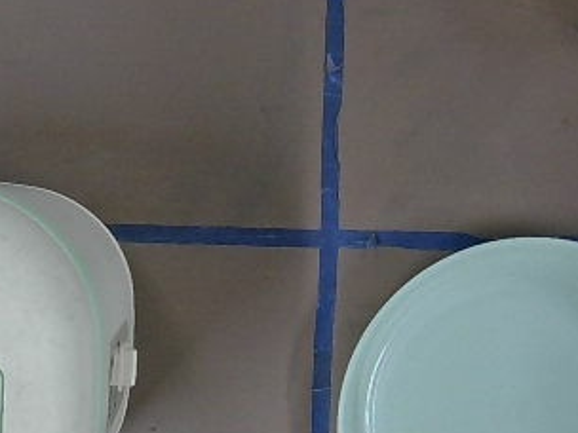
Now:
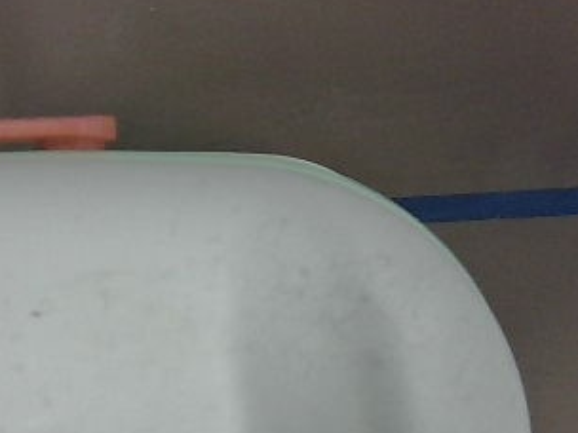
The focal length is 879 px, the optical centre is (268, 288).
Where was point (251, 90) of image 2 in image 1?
[37, 142]
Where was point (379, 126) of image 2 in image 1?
[122, 174]
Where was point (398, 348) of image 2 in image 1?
[2, 281]
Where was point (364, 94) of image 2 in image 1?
[112, 152]
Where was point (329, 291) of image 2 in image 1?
out of view
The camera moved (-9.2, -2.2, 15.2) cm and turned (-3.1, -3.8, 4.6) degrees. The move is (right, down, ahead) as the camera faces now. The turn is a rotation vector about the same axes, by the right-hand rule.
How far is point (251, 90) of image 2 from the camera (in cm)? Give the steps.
Same point in image 1: (37, 142)
Lens distortion: small
With the camera's turn undone = (37, 142) rotated by (3.1, 3.8, -4.6) degrees = (84, 112)
Shift in x = 84 - 251 = -167 px
Pixels from centre = 84 - 268 = -184 px
Depth = (focal length × move right - pixels from centre × move ahead) / shift = (879 × (-9.2) - (-184) × 15.2) / (-167) = (-8086.8 - (-2796.8)) / (-167) = -5290 / (-167) = 31.7 cm
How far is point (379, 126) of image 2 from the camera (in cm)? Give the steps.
Same point in image 1: (122, 174)
Lens distortion: small
With the camera's turn undone = (122, 174) rotated by (3.1, 3.8, -4.6) degrees = (170, 136)
Shift in x = 170 - 379 = -209 px
Pixels from centre = 170 - 268 = -98 px
Depth = (focal length × move right - pixels from centre × move ahead) / shift = (879 × (-9.2) - (-98) × 15.2) / (-209) = (-8086.8 - (-1489.6)) / (-209) = -6597.2 / (-209) = 31.6 cm
